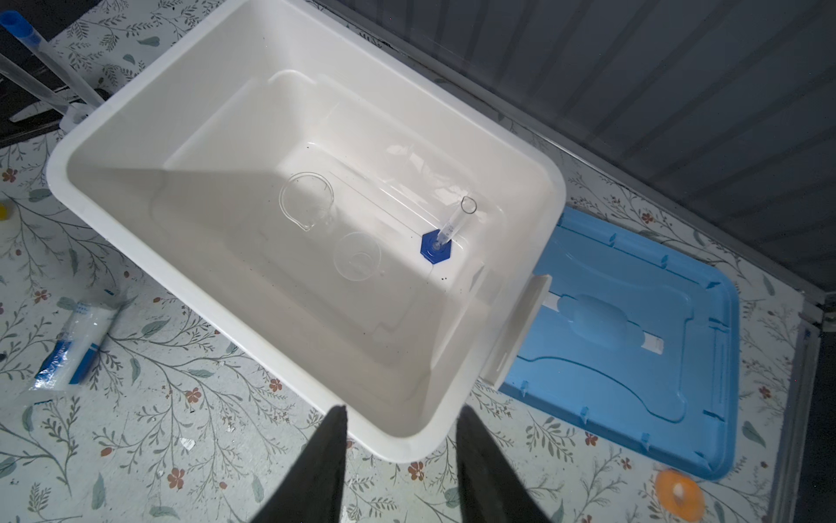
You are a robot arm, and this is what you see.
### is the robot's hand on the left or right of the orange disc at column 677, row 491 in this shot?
left

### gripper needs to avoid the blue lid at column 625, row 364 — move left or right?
left

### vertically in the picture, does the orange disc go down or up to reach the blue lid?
up

